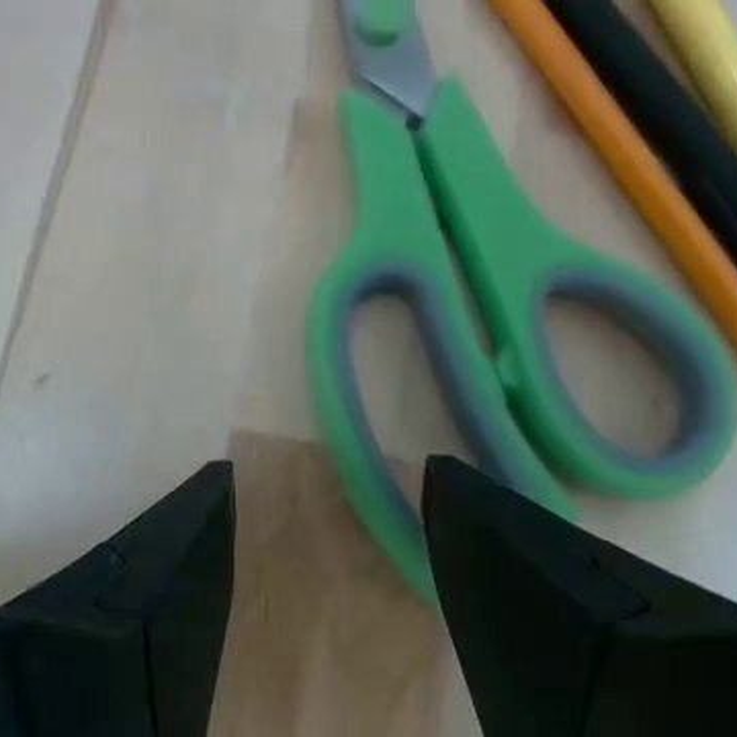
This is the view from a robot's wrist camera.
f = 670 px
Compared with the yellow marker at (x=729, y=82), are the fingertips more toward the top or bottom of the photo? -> Bottom.
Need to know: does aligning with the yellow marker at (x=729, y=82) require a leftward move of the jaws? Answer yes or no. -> No.
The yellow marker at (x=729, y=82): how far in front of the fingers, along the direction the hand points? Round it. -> 0.05 meters.
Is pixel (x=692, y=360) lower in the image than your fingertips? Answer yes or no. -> No.
